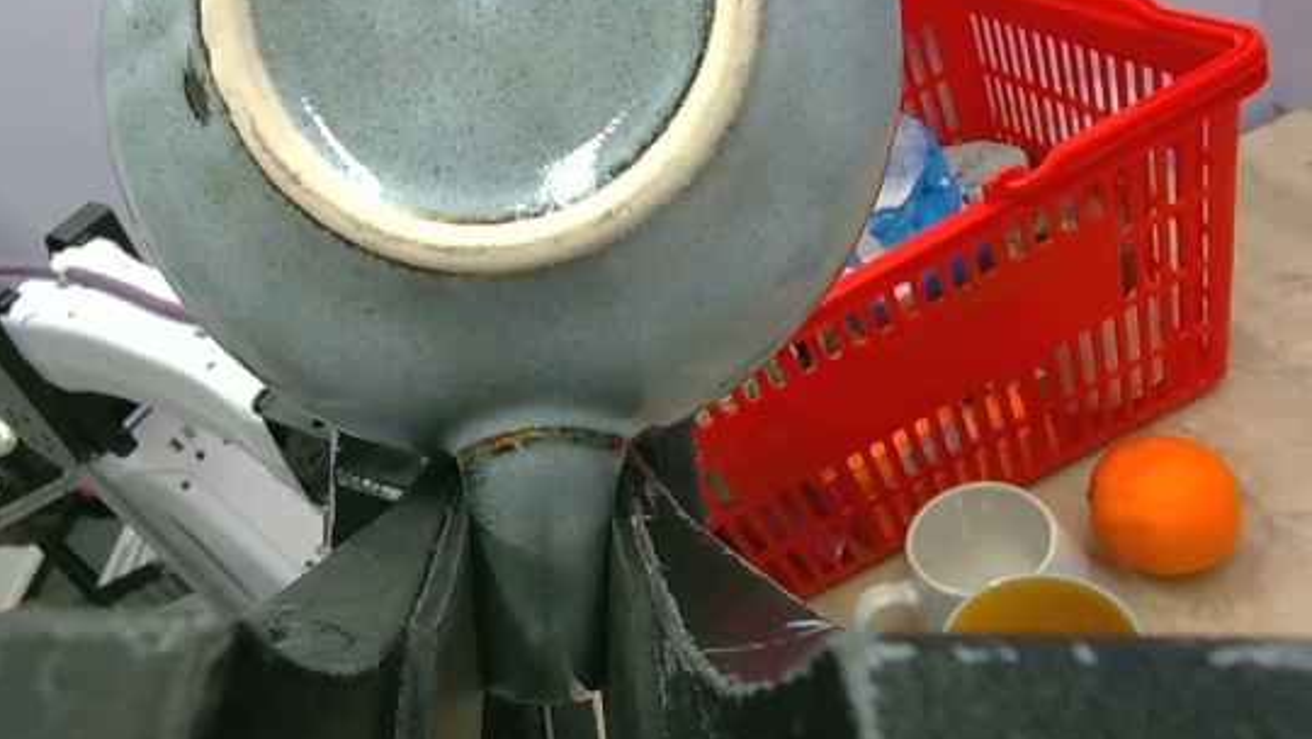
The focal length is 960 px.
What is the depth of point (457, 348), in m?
0.09
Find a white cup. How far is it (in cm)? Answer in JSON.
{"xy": [980, 533], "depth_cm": 53.8}
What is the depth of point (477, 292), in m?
0.09
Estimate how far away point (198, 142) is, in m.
0.09
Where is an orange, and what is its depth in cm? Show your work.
Position in the image: (1162, 492)
Opposite edges: (1165, 436), (1165, 574)
Size in the image = 574 - 436 = 138 px
Physical size ≈ 7.5 cm
Depth = focal length * physical size / size in the image = 960 * 7.5 / 138 = 52.2 cm
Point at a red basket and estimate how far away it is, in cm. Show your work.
Position in the image: (1050, 319)
Opposite edges: (883, 556), (1150, 2)
Size in the image = sqrt((1150 - 883)^2 + (556 - 2)^2) = 615 px
Physical size ≈ 36.7 cm
Depth = focal length * physical size / size in the image = 960 * 36.7 / 615 = 57.3 cm
